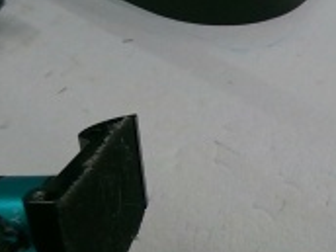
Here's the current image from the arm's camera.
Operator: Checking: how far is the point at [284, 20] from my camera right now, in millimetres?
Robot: approx. 267 mm
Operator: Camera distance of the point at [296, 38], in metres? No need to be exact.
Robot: approx. 0.25 m
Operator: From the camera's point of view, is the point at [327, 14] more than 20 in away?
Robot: no
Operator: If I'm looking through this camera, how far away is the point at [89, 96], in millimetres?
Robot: approx. 228 mm
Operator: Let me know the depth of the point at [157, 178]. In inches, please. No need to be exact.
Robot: approx. 8 in
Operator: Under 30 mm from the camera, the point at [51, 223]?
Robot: no
